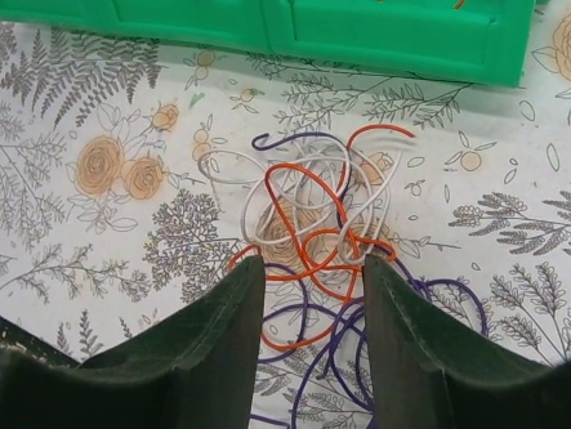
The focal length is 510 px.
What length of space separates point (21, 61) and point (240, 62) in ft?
0.65

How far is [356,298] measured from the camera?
0.23 m

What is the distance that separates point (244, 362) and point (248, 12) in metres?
0.19

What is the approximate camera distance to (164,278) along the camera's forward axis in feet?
0.95

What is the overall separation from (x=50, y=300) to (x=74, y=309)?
0.02m

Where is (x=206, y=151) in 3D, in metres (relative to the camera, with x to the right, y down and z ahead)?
(-0.045, -0.037, 0.297)

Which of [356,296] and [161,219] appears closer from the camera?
[356,296]

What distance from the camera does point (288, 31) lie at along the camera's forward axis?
24.0 cm

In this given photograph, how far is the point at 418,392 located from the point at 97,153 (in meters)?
0.31

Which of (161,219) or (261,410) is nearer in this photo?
(261,410)

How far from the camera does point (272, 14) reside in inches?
9.38

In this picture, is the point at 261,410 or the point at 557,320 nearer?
the point at 557,320

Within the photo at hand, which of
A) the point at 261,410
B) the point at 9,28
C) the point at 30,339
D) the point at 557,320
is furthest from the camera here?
the point at 9,28

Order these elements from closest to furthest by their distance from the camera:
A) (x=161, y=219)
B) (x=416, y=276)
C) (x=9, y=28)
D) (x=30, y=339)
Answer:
1. (x=416, y=276)
2. (x=161, y=219)
3. (x=30, y=339)
4. (x=9, y=28)

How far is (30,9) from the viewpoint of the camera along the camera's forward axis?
343mm

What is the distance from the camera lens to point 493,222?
0.718ft

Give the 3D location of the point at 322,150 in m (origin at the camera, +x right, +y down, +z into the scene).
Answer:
(0.020, -0.034, 0.263)

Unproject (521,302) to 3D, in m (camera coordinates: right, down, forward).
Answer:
(0.099, 0.037, 0.207)

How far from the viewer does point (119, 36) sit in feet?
1.15

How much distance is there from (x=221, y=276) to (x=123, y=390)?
23.1 centimetres

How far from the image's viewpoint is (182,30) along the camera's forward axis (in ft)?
0.92

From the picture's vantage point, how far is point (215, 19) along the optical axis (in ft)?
0.86

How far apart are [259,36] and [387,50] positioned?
67 mm
